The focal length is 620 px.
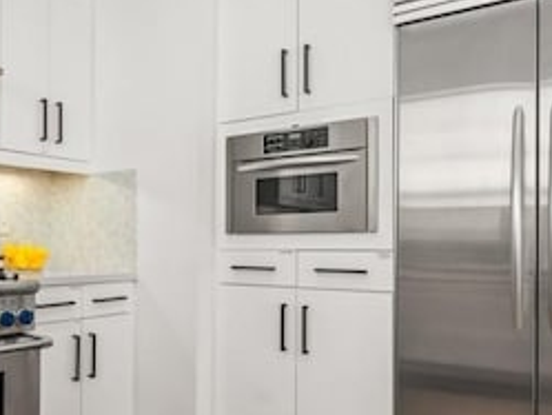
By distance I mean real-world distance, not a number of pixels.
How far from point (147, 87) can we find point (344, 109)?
1096 mm

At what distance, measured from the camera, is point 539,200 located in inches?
98.7

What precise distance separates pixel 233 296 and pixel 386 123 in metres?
1.07

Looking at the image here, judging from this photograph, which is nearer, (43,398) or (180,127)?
(43,398)

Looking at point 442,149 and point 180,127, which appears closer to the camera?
point 442,149

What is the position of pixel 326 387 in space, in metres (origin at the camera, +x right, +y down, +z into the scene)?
(0.21, 0.81, 2.88)

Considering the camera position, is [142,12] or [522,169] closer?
[522,169]

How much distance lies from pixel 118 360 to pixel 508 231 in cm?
189

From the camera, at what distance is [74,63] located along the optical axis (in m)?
3.41

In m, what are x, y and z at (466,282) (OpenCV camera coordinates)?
(0.69, 0.30, 2.60)

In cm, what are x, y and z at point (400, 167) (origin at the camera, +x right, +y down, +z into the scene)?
(47, -15, 273)

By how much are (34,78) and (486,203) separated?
220 centimetres

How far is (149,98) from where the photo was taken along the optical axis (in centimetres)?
336

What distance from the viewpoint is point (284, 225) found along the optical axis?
3033 mm

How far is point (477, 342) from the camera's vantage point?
8.41 ft

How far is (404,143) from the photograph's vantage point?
273 cm

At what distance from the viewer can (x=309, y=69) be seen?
3.02 m

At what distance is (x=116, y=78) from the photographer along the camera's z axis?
11.4ft

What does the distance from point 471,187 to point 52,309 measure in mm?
1839

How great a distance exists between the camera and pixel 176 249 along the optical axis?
3195mm

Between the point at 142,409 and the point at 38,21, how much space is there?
7.05ft
